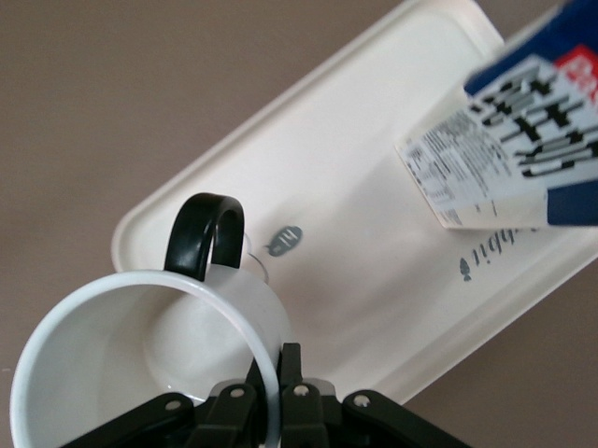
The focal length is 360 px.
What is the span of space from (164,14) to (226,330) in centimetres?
22.6

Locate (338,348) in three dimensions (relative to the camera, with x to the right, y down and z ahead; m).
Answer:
(0.027, 0.088, 0.263)

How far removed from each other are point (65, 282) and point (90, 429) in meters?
0.145

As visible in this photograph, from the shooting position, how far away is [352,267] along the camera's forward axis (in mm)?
262

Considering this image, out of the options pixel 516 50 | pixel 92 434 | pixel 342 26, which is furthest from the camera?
pixel 342 26

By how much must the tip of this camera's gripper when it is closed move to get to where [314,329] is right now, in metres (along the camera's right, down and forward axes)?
(0.019, 0.011, 0.098)

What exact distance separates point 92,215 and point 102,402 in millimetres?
148

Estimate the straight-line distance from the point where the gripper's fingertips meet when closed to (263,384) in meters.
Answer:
0.037

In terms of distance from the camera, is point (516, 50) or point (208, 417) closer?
point (208, 417)

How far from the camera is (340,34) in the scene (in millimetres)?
258

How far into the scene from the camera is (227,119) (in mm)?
258

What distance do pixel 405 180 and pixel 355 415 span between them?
0.190 metres

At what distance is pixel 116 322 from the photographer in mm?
155

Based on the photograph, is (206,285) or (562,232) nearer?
(206,285)

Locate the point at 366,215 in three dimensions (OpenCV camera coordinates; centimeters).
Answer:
(4.7, -0.9, 26.1)

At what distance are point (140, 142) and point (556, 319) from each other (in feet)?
1.080

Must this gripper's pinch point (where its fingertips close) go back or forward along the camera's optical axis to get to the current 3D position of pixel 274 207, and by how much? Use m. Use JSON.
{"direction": "forward", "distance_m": 0.095}

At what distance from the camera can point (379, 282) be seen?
0.861 feet

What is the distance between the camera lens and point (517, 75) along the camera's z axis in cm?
12.8

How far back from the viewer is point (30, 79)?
0.839ft

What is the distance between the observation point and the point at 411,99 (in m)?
0.259

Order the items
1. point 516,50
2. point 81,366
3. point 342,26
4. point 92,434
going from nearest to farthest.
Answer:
point 92,434, point 516,50, point 81,366, point 342,26

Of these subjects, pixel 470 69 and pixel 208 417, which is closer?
pixel 208 417

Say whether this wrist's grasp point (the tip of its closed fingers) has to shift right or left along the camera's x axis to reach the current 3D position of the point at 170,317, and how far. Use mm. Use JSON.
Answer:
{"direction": "left", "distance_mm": 54}

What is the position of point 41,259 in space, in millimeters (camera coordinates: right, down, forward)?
(-188, 22, 259)

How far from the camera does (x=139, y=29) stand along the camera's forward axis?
25.6 cm

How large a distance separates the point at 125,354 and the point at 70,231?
0.449ft
